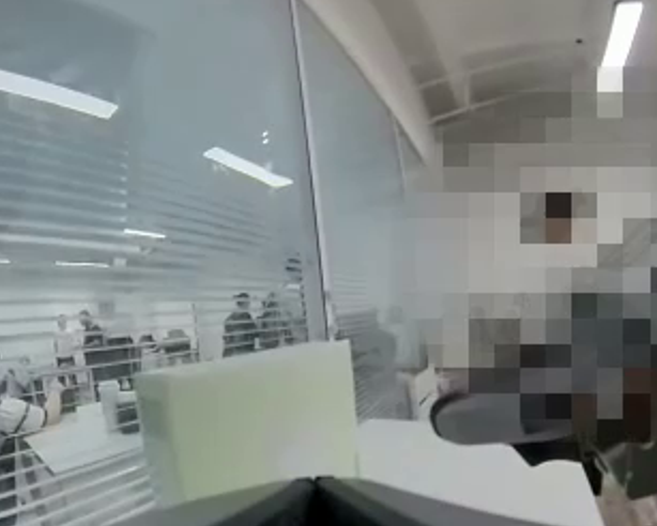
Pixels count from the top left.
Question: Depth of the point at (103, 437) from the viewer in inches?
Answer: 13.0

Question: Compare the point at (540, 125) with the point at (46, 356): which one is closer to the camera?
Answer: point at (46, 356)

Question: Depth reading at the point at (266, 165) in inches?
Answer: 30.3

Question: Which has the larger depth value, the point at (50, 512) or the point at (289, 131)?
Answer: point at (289, 131)

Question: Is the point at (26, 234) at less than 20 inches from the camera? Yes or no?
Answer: yes

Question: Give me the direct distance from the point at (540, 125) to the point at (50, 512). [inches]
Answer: 155.4

